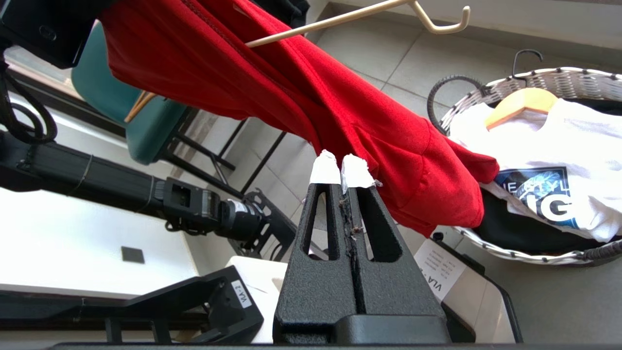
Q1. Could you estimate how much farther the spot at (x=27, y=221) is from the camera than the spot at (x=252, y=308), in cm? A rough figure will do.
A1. 79

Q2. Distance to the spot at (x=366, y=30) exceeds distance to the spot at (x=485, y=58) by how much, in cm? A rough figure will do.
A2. 42

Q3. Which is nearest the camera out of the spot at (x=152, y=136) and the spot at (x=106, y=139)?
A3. spot at (x=152, y=136)

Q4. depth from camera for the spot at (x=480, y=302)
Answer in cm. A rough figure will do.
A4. 59

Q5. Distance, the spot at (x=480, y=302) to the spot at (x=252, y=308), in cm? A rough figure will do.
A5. 46

